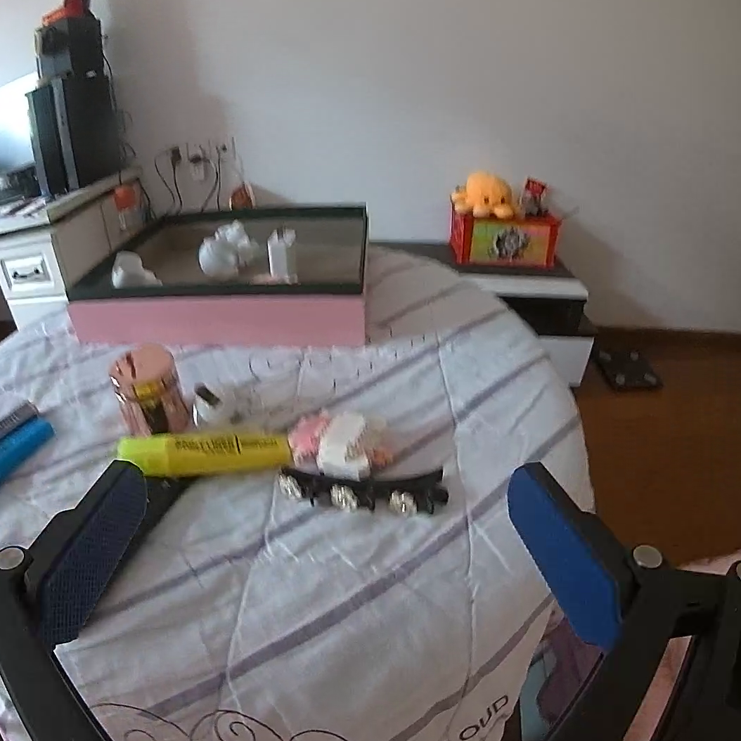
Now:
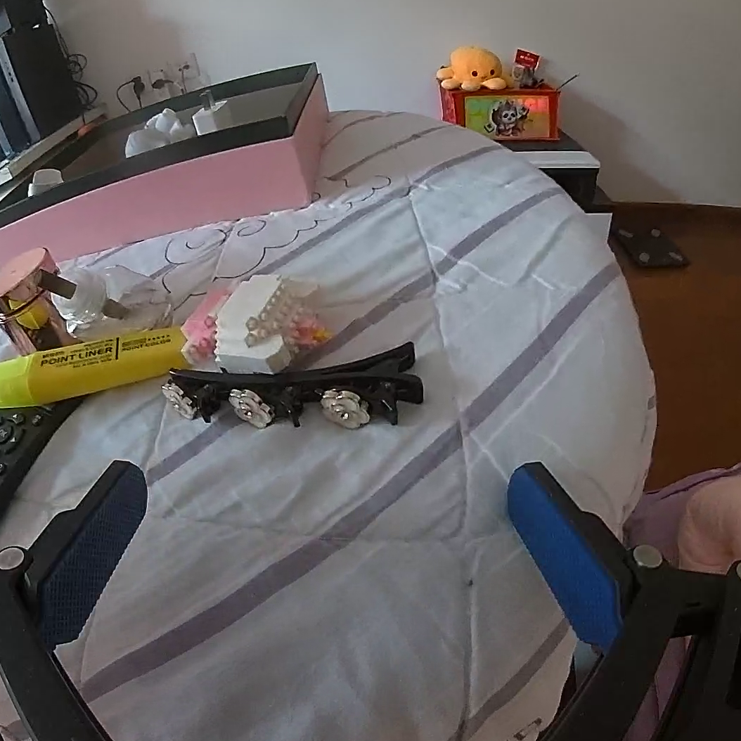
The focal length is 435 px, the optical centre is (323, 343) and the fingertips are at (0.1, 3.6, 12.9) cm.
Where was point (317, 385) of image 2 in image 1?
[386, 488]
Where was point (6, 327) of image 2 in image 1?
[124, 405]
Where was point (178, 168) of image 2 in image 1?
[267, 301]
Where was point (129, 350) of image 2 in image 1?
[247, 448]
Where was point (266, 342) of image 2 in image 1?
[357, 459]
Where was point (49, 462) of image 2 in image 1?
[181, 518]
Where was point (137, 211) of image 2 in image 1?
[222, 324]
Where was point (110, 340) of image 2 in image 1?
[230, 437]
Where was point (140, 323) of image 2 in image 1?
[249, 427]
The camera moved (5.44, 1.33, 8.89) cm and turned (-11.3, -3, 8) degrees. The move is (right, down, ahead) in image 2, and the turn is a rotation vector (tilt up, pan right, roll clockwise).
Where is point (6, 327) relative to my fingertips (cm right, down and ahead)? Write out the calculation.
Same point in image 1: (124, 405)
Lens distortion: too large to triangulate
Depth: about 18.2 cm
Right of the camera: about -16.5 cm
Down from the camera: about -0.8 cm
Offset = (right, down, depth) - fingertips = (-16.5, -0.8, 18.2) - (0.1, 3.6, 12.9) = (-16.6, -4.4, 5.3) cm
Between the fingers? no
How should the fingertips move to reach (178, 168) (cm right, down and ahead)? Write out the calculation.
Same point in image 1: (267, 301)
Lens distortion: too large to triangulate
Depth: about 24.0 cm
Right of the camera: about -8.9 cm
Down from the camera: about -10.7 cm
Offset = (right, down, depth) - fingertips = (-8.9, -10.7, 24.0) - (0.1, 3.6, 12.9) = (-9.0, -14.3, 11.1) cm
Between the fingers? no
